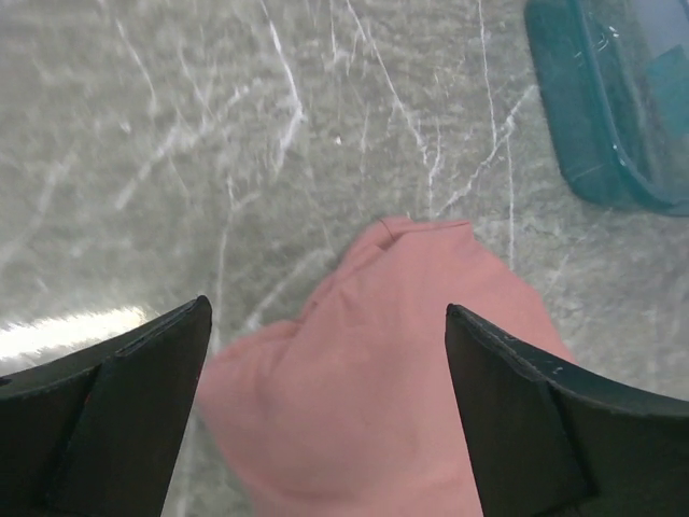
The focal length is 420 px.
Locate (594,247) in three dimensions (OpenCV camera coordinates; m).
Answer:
(0.304, -0.017, 0.505)

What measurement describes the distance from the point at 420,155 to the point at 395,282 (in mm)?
176

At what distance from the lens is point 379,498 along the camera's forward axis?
31.8cm

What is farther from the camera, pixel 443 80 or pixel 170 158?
pixel 443 80

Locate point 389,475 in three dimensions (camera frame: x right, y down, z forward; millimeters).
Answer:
(35, 163, 318)

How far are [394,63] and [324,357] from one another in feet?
1.05

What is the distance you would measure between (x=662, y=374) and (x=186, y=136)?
23.03 inches

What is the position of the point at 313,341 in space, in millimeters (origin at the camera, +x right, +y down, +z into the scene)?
(-21, 57, 298)

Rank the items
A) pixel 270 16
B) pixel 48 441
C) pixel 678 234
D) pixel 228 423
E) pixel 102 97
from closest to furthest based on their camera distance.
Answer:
pixel 48 441 < pixel 228 423 < pixel 102 97 < pixel 270 16 < pixel 678 234

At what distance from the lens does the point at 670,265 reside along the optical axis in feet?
1.83

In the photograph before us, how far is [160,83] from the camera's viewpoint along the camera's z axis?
0.34 metres

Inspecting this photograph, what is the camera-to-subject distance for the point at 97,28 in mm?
328

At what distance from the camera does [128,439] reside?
0.09 meters

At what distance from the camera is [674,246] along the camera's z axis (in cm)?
57.3

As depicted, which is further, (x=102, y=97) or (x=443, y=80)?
(x=443, y=80)

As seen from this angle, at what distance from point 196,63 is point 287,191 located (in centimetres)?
13.3

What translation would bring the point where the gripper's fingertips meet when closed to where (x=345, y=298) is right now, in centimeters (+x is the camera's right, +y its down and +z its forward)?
(0.7, 1.0, 16.4)

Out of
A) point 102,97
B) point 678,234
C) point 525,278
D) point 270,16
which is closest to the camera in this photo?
point 102,97

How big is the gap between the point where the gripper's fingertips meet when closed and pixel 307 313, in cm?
17.7

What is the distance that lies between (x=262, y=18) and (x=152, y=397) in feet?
1.27

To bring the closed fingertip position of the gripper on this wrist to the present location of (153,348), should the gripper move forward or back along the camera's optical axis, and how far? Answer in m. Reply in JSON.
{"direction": "back", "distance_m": 0.044}

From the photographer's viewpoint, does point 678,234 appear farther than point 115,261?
Yes

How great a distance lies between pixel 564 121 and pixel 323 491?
481 millimetres

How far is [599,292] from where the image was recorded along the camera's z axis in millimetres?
489

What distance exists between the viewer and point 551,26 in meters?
0.52

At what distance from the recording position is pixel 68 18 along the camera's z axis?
1.055 feet

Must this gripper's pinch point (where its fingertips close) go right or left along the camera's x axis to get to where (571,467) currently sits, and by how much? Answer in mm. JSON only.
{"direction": "right", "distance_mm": 42}
